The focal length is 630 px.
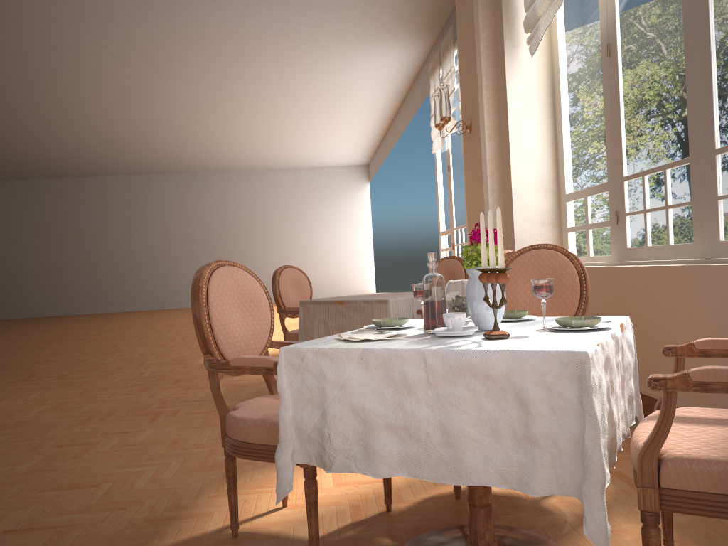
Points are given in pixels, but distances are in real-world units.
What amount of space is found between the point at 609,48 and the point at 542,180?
1.09 m

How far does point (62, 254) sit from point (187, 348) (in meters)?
12.5

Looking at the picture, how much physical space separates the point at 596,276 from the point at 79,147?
13.6 m

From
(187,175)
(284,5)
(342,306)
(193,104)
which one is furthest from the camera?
(187,175)

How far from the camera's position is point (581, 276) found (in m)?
2.50

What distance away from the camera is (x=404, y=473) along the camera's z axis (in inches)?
58.7

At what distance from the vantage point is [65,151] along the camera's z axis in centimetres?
1469

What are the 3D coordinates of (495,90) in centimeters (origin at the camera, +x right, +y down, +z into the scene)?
(99, -143, 475)

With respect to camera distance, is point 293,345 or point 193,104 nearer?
point 293,345

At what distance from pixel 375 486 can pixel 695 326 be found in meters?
1.58

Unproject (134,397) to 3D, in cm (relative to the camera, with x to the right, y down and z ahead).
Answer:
(-173, 88, 477)

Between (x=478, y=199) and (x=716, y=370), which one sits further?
(x=478, y=199)

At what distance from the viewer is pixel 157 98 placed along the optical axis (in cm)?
1087

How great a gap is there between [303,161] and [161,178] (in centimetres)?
437

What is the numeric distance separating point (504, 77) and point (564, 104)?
18.9 inches

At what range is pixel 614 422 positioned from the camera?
1.47 m

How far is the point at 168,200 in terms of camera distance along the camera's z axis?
1862 cm

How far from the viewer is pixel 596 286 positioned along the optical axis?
376 cm

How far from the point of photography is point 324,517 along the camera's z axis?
2.23 meters

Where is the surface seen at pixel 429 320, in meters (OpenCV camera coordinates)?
(0.18, 0.11, 1.74)

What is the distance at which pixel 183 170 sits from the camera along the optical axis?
18207mm

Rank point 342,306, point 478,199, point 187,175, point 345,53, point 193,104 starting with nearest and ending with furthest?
1. point 342,306
2. point 478,199
3. point 345,53
4. point 193,104
5. point 187,175

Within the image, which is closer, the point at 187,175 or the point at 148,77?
the point at 148,77
